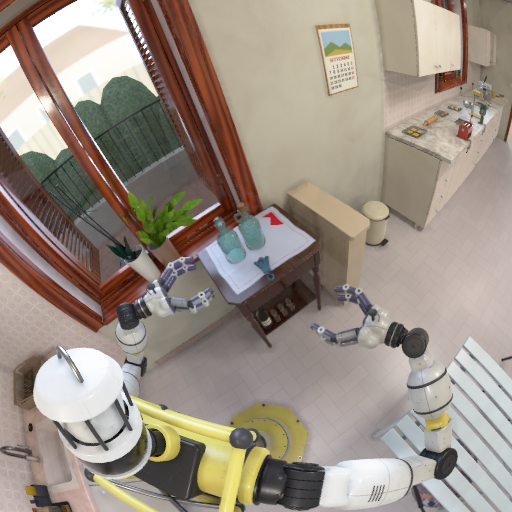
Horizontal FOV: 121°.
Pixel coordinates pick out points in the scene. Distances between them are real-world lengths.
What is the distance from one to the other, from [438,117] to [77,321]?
358.1 cm

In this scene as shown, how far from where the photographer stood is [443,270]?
1.755 meters

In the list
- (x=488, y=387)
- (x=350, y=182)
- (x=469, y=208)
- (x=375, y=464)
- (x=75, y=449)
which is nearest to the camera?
(x=75, y=449)

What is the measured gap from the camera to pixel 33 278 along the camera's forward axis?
0.909 meters

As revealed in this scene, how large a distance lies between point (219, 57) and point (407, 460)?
1.713 meters

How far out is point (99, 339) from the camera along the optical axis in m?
1.412

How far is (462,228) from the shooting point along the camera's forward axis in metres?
1.927

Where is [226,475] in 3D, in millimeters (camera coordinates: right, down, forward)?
(-64, 479, 374)

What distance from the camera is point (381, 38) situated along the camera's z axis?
110.3 centimetres

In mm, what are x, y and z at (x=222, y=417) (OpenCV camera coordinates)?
(-254, 1226, 1551)

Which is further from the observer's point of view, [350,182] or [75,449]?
[350,182]

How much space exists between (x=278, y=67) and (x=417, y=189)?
1614 mm

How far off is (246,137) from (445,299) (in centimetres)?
197.9

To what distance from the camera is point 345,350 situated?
164.7cm

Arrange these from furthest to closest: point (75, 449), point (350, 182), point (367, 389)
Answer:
point (350, 182) > point (367, 389) > point (75, 449)

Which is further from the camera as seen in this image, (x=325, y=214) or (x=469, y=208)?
(x=469, y=208)

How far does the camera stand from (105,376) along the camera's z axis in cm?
28.3

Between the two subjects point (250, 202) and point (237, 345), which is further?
point (237, 345)

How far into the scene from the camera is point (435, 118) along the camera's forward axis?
1682 mm

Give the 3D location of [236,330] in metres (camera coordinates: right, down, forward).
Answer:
(-0.166, 0.634, 1.999)

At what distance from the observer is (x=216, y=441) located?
51.6cm

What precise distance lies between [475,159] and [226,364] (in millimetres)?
3893

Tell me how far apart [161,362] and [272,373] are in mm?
1016
